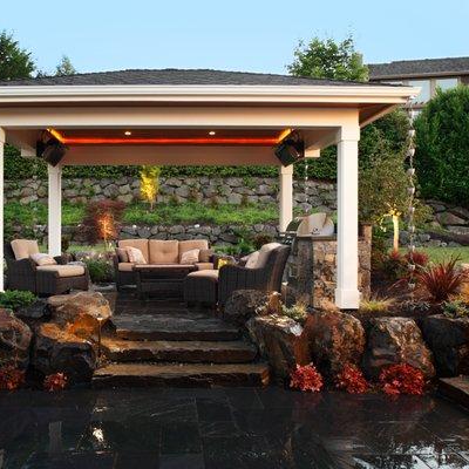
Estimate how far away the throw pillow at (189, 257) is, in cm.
1047.7
